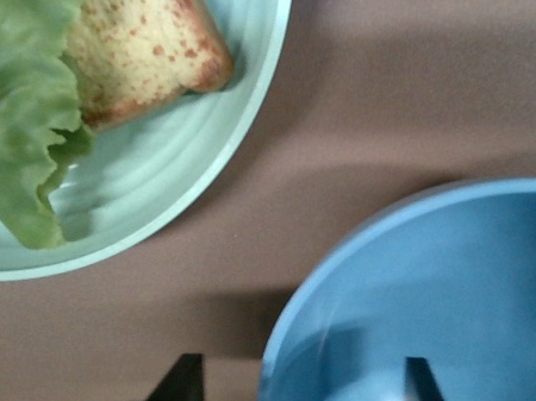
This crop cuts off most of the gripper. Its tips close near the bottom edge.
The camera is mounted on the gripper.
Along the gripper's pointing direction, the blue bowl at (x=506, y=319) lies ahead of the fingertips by 1 centimetre.
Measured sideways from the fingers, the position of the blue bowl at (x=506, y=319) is 8 centimetres to the right.
